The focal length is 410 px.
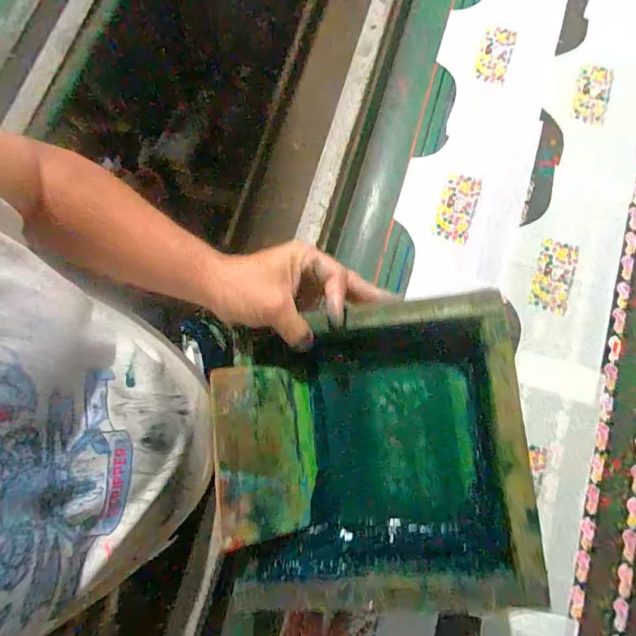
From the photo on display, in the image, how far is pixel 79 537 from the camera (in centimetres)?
31.9

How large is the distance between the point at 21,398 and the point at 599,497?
0.613 m

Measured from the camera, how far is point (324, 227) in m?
0.579

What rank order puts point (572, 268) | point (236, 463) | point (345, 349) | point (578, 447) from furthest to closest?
point (572, 268), point (578, 447), point (345, 349), point (236, 463)

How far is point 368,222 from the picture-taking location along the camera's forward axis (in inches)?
22.68

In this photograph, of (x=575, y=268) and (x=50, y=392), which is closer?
(x=50, y=392)

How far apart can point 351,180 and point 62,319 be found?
16.46 inches

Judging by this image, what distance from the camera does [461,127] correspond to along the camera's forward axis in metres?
0.604

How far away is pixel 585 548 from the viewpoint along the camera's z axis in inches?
19.32

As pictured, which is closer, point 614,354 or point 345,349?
point 345,349

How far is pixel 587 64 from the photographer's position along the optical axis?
24.70 inches

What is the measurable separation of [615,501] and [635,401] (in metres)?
0.127

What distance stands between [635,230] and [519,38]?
1.129 feet

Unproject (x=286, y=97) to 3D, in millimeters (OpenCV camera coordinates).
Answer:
(-123, -851, 1589)

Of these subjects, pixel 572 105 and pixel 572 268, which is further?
pixel 572 105

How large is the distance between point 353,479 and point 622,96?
0.682m

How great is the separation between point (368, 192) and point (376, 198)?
15mm

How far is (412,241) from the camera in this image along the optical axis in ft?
1.856

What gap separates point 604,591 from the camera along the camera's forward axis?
48.2 cm

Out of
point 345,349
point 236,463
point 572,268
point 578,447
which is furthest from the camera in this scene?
point 572,268

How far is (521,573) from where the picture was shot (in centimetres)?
31.4

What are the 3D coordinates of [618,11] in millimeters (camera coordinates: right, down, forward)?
(474, -484, 649)

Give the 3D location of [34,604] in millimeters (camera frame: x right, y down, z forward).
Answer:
(-188, 190, 273)
